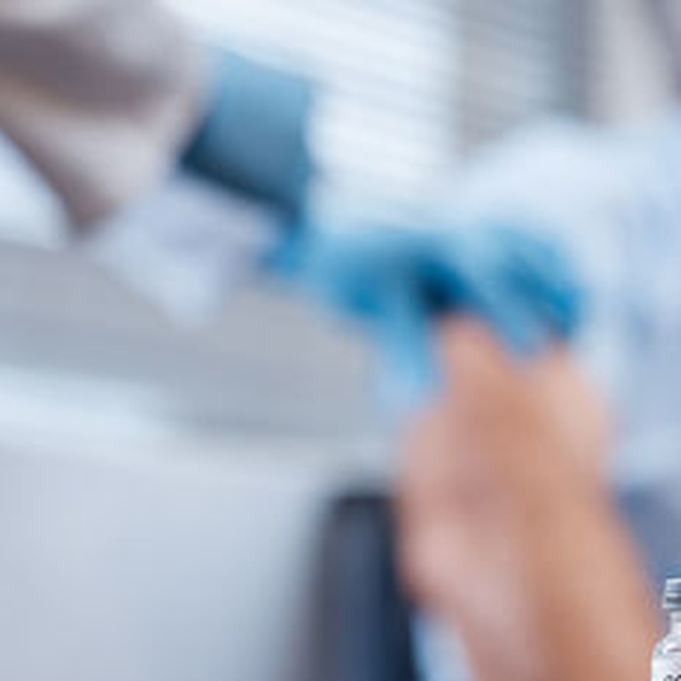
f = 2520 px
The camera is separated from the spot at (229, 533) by 121.4cm.
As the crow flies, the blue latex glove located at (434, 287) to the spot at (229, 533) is 17.9cm.
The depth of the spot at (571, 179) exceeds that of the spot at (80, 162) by 36.7cm.
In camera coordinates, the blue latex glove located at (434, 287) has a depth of 111.0cm.
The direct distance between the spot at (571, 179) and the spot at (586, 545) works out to 24.2cm.
